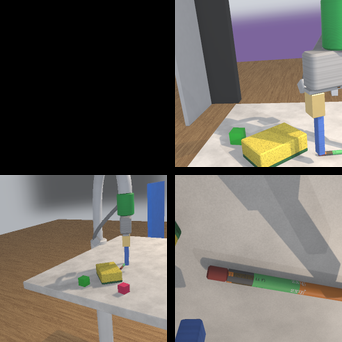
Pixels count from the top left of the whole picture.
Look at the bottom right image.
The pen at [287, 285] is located 23 millimeters from the end effector's fingertips.
